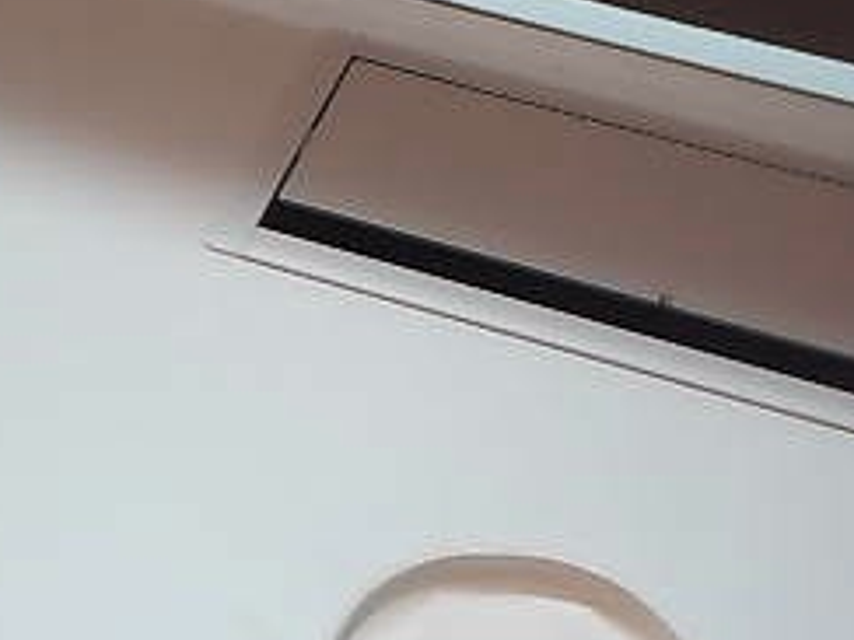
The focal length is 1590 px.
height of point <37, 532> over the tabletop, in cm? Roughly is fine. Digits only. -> 0
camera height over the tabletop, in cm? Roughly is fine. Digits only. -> 33
